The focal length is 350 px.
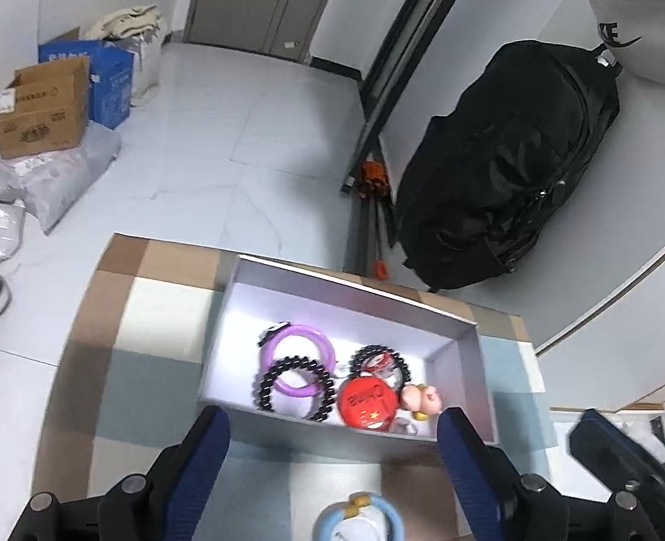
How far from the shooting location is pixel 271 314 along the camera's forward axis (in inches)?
9.65

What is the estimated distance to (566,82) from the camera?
324 millimetres

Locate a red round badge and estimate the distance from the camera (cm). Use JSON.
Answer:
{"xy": [368, 399], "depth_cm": 23.2}

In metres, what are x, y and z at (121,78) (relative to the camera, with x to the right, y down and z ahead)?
(-0.698, -0.686, 0.898)

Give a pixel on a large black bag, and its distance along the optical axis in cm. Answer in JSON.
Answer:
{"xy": [508, 166], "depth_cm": 40.3}

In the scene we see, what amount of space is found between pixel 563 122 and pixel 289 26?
2.163 metres

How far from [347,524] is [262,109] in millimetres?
1554

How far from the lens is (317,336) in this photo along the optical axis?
24.8 centimetres

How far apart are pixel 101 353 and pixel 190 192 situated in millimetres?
833

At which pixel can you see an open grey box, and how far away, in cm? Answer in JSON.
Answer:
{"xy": [462, 362], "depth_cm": 24.8}

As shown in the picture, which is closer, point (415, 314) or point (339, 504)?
point (339, 504)

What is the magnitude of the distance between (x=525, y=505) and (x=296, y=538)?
6.53 inches

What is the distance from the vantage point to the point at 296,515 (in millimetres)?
174

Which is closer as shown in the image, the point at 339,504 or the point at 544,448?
the point at 339,504

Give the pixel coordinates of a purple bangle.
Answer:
[329,349]

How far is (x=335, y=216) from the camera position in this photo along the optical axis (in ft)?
3.525

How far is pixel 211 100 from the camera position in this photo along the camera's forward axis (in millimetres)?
1345

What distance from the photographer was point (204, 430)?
0.087m

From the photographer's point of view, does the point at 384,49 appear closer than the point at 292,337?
No

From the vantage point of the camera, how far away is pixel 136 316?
22.1 cm

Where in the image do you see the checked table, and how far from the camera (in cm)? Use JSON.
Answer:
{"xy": [151, 392], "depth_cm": 19.2}

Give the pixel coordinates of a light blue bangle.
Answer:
[358, 535]

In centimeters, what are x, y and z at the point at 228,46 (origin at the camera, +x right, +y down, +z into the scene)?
(-67.7, -154.2, 193.4)
